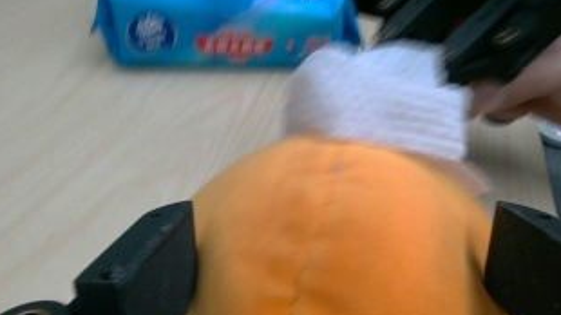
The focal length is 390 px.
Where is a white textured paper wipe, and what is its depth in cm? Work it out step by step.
Position in the image: (373, 96)
Edges: (294, 77), (463, 107)
Size in pixels = sqrt((463 - 294)^2 + (107 - 77)^2) = 172 px
Physical size ≈ 6.3 cm
Depth = focal length * physical size / size in pixels = 390 * 6.3 / 172 = 14.3 cm
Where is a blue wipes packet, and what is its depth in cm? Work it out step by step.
Position in the image: (171, 22)
Edges: (95, 23), (357, 23)
Size in pixels = 357 - 95 = 262 px
Physical size ≈ 20.3 cm
Depth = focal length * physical size / size in pixels = 390 * 20.3 / 262 = 30.2 cm
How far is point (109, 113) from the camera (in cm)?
27.2
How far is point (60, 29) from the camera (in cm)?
34.8
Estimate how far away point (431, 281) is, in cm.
8.8
